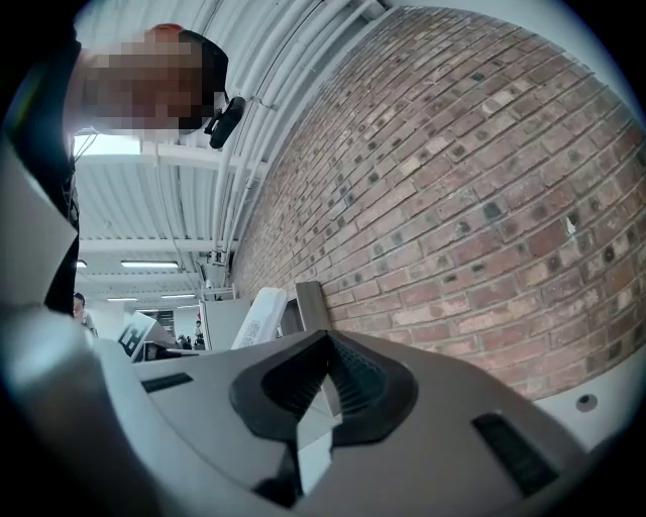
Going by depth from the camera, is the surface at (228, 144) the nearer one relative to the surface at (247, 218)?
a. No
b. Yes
b
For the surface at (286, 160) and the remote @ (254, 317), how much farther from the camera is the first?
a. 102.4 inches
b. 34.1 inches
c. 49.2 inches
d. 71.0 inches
b
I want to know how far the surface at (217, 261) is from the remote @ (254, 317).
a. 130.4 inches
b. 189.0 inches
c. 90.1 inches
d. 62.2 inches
a
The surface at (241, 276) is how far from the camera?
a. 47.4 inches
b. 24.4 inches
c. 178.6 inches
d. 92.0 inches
d
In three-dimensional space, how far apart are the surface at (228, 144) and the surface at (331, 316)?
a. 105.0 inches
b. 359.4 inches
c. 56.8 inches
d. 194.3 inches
c
